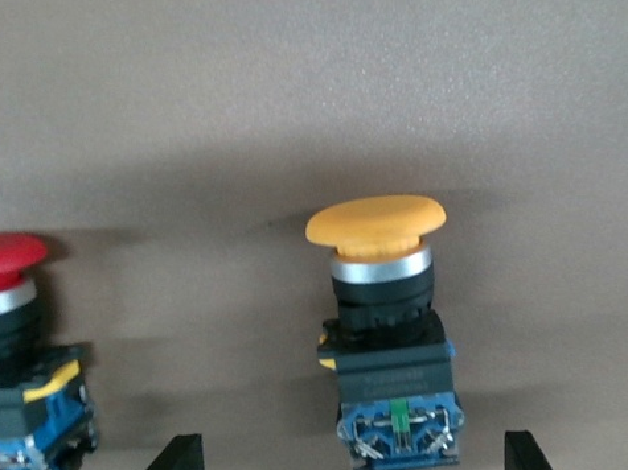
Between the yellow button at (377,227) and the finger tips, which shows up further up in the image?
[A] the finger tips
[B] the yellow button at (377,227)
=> B
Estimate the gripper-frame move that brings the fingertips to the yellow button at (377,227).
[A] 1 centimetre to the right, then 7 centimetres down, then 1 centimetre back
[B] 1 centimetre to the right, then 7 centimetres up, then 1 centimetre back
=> B
